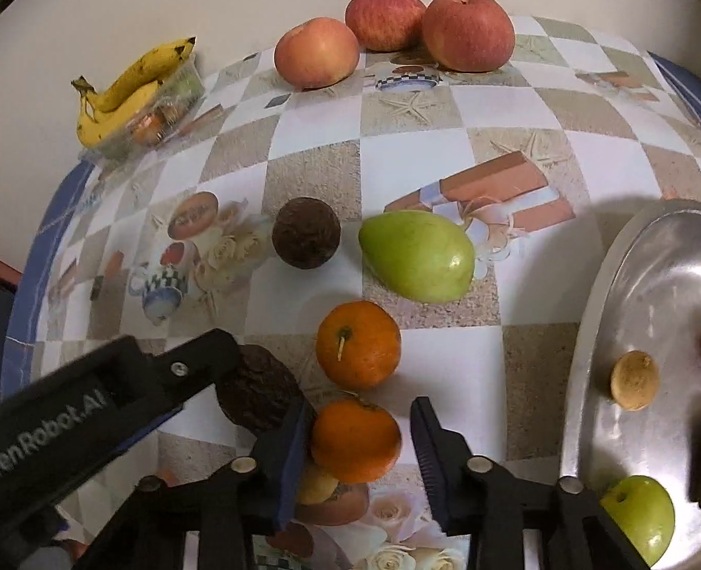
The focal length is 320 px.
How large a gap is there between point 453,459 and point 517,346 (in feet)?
0.24

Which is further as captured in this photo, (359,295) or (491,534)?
(359,295)

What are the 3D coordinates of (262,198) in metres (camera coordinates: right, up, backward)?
(-0.058, 0.059, -0.201)

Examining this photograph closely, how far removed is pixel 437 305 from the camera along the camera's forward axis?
14.6 cm

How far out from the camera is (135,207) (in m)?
0.26

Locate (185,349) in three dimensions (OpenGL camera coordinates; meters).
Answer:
(-0.058, -0.021, -0.100)

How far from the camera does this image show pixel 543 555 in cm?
4.5

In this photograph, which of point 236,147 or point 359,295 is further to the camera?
point 236,147

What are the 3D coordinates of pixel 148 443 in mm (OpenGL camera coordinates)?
(-136, -100, -160)

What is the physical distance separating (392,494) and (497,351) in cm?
8.0

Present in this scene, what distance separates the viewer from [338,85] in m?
0.24

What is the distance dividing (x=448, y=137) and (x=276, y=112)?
15.1 cm

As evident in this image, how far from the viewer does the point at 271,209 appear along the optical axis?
7.70 inches

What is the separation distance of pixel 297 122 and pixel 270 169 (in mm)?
49

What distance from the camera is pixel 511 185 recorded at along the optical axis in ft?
0.50

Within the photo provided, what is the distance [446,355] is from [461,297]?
2.9cm

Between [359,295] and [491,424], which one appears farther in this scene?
[359,295]

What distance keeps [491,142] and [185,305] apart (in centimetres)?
21.8

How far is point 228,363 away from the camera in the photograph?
114mm

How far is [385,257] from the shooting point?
130mm

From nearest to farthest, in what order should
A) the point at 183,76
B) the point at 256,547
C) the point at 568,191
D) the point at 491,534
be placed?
the point at 491,534
the point at 256,547
the point at 568,191
the point at 183,76

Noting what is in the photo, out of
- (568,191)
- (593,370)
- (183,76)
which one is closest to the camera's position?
(593,370)

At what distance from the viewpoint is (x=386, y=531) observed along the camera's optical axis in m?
0.11
